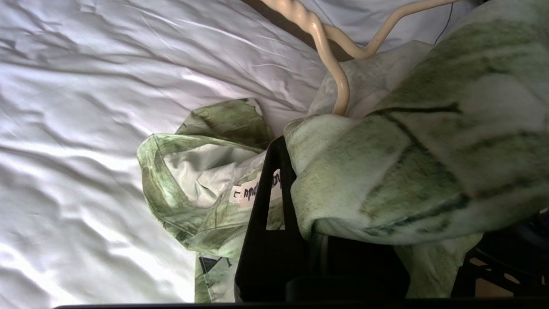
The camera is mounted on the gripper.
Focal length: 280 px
depth reading for the spot at (269, 94) = 47.6 centimeters.
depth of the spot at (50, 239) = 29.7 centimeters.
farther from lens, the spot at (83, 268) or the spot at (74, 69) = The spot at (74, 69).
distance from the spot at (74, 69) to the spot at (137, 284) = 30.7 centimeters.
measured distance the spot at (50, 239) to the spot at (269, 94) = 35.2 centimeters.
depth of the spot at (68, 272) = 28.8 centimeters.
the spot at (137, 284) vs the spot at (178, 49) farther = The spot at (178, 49).
